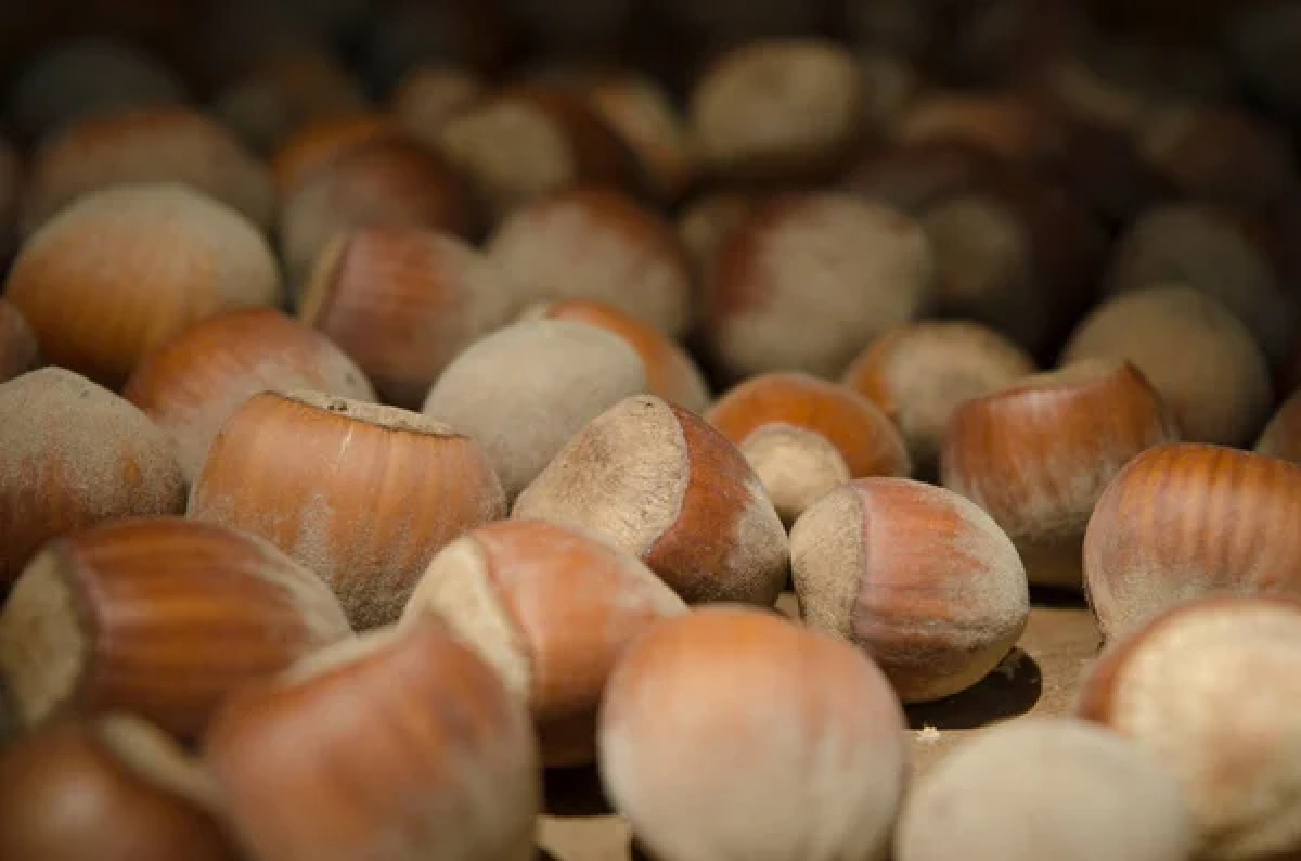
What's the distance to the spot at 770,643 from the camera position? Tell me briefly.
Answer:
Looks like 13.0 cm.
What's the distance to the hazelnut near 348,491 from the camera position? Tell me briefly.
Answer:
Looks like 15.1 cm.
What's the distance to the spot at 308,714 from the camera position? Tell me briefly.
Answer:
Looks like 12.3 cm.
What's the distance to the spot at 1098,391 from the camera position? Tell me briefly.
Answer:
Looks like 17.1 cm.
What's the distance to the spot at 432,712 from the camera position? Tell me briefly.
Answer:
Looks like 12.4 cm.
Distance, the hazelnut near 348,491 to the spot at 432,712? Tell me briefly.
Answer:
Roughly 3.0 cm in a straight line.
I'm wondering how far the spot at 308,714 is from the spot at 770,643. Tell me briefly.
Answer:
It's about 2.5 cm.
